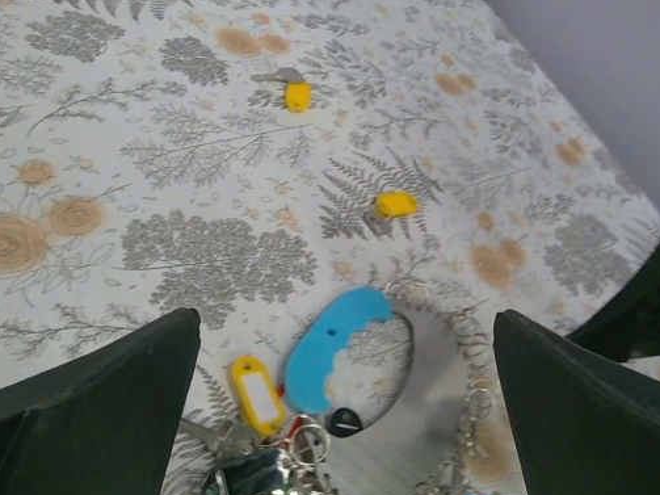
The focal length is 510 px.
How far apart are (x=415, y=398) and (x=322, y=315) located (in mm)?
83

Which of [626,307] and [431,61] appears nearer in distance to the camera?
[626,307]

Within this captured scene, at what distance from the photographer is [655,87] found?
0.690m

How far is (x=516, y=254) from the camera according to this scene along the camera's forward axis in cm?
48.0

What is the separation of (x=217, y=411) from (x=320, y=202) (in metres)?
0.186

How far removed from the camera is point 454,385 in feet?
1.173

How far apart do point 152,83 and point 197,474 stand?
294 mm

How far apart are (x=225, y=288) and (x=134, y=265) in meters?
0.056

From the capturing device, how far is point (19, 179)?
12.48 inches

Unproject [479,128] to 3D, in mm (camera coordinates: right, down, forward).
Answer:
(173, -138, 584)

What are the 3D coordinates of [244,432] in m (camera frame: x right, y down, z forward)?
(-0.046, 0.101, 0.278)

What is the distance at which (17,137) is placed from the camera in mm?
333

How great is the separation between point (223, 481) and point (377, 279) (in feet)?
0.610

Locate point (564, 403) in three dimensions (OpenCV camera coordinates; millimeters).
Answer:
(47, 32, 100)

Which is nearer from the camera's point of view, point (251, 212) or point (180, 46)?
point (251, 212)

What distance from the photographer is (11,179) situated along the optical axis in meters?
0.315

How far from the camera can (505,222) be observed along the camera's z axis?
0.501 meters

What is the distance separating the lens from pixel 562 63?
2.589ft

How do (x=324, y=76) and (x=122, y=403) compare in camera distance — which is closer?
(x=122, y=403)

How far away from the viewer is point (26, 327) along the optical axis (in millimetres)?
271

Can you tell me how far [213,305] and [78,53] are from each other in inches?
9.00

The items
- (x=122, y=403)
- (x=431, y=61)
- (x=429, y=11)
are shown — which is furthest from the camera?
(x=429, y=11)

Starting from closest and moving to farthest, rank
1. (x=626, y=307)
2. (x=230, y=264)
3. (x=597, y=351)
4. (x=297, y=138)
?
(x=626, y=307)
(x=597, y=351)
(x=230, y=264)
(x=297, y=138)
